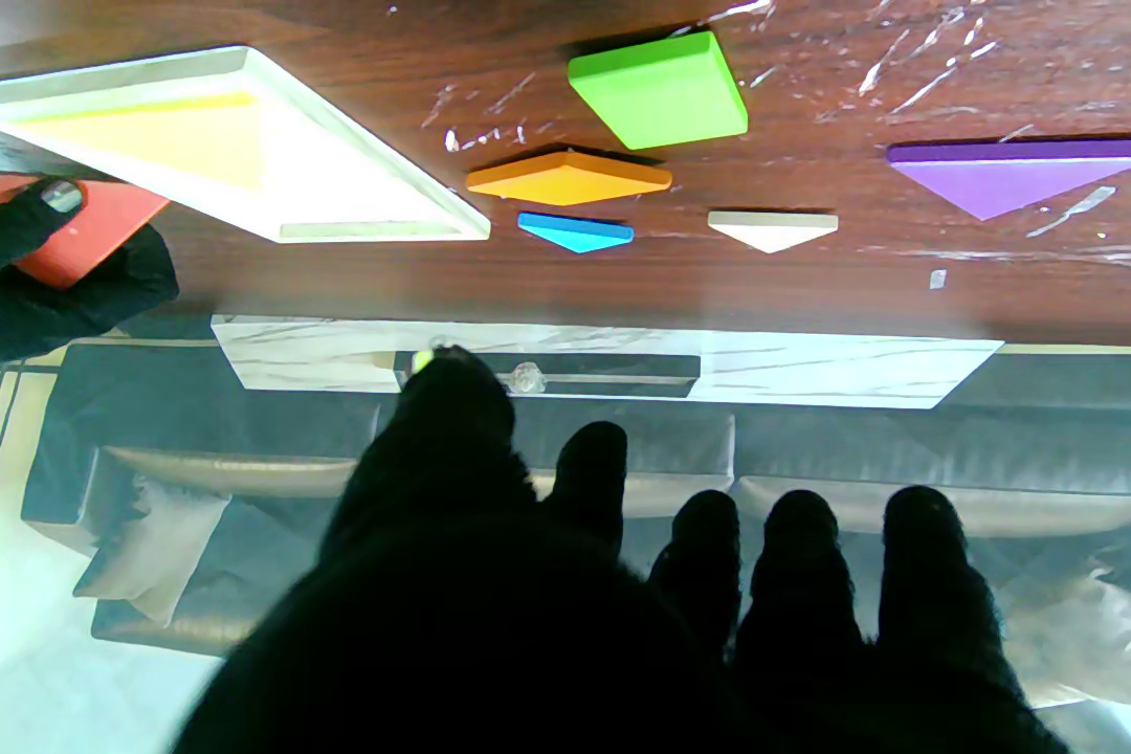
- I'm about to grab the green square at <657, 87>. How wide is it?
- Around 49 millimetres
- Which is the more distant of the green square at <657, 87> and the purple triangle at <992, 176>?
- The purple triangle
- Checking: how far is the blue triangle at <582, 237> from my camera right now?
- Around 329 millimetres
